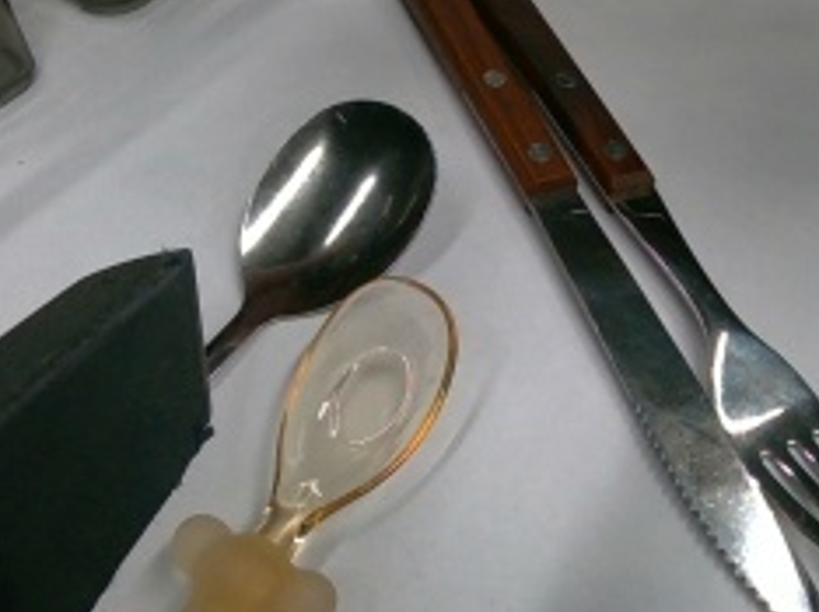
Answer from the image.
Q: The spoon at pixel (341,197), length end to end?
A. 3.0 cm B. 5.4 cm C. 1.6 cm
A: B
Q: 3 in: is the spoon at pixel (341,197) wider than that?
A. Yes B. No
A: B
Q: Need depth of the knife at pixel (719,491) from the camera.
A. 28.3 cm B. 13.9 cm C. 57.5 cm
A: B
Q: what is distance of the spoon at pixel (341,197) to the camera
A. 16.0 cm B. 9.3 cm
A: A
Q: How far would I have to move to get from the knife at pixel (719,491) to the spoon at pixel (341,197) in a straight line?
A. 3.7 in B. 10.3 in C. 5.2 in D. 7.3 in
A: A
